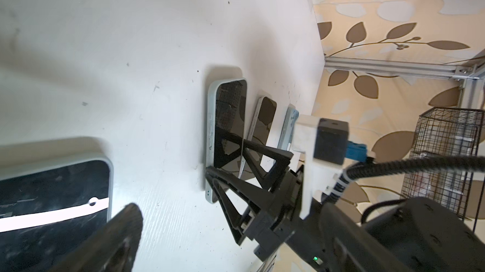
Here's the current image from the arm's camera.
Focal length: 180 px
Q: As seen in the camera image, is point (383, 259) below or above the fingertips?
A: Below
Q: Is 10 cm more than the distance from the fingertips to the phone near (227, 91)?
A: No
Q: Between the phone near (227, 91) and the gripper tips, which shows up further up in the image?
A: The phone near (227, 91)
